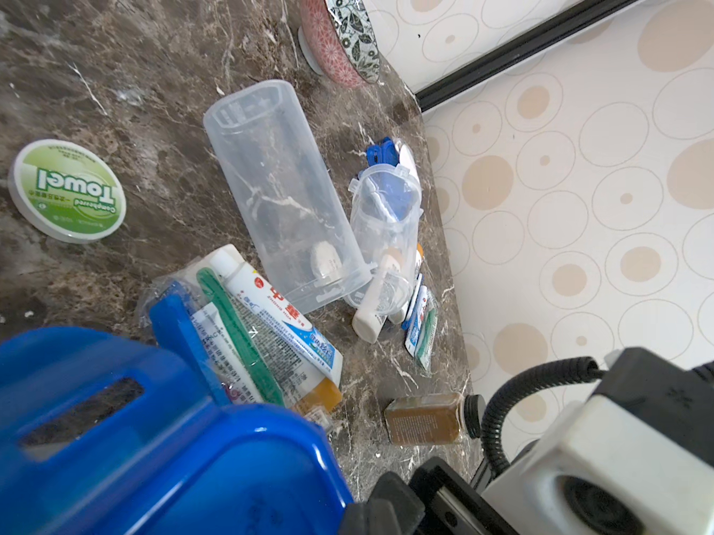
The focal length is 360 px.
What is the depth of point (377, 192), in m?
0.39
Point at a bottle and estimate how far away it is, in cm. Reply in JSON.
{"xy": [428, 419], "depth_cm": 38.5}
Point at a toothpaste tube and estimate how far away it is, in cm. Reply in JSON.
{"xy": [246, 284], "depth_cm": 20.4}
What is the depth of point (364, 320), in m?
0.38
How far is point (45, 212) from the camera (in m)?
0.17
